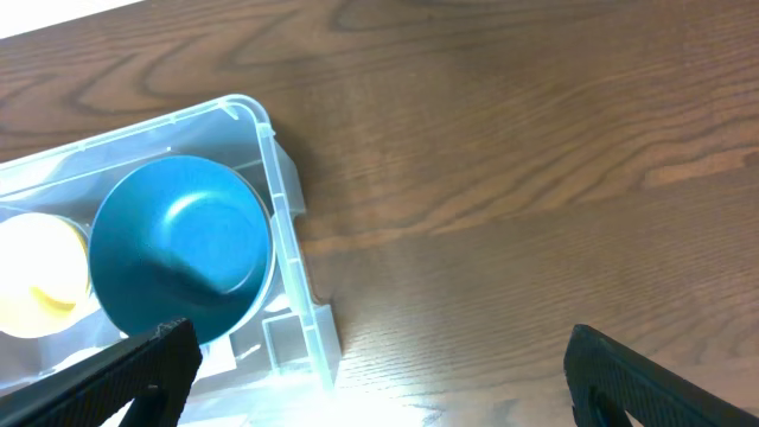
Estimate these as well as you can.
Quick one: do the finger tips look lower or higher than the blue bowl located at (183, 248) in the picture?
In the picture, the finger tips appear lower than the blue bowl located at (183, 248).
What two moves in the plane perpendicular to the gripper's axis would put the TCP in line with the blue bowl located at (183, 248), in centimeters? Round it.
The alignment correction needed for the blue bowl located at (183, 248) in the gripper's own frame is 20 centimeters left and 13 centimeters down.
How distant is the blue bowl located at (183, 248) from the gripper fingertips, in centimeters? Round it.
The fingertips are 36 centimeters from the blue bowl located at (183, 248).
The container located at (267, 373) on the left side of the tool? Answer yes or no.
yes
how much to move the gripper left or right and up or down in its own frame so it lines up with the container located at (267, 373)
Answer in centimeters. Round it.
Aligning the claw with the container located at (267, 373) in the end effector's frame takes 12 centimeters left and 26 centimeters down.
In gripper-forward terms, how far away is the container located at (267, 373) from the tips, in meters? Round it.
Roughly 0.23 meters ahead of the tips.
